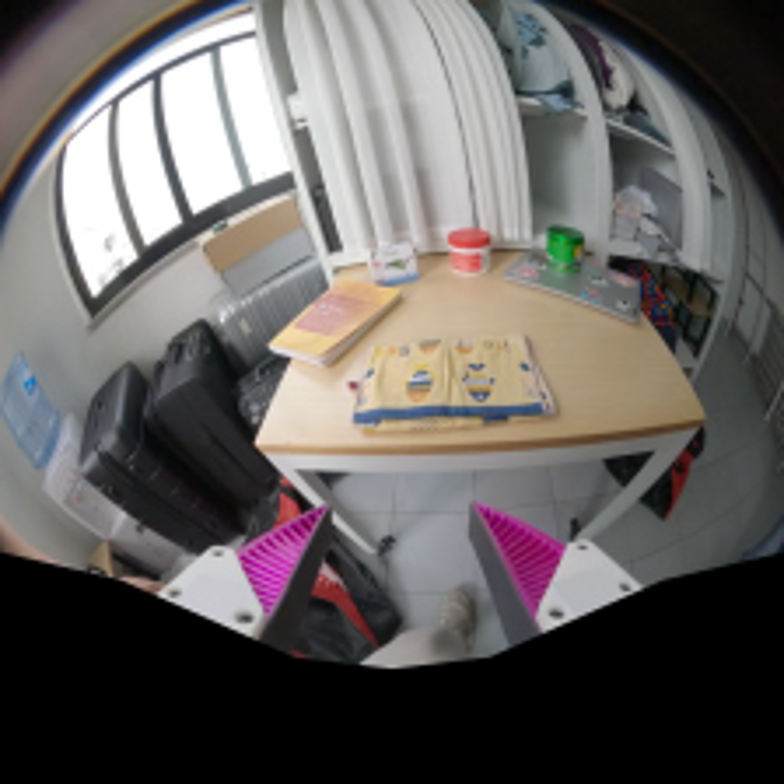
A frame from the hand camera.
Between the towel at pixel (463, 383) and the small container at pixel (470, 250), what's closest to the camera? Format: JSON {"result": "towel"}
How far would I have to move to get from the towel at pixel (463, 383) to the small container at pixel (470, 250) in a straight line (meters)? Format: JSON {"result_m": 0.352}
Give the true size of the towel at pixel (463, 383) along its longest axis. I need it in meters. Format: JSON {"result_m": 0.258}
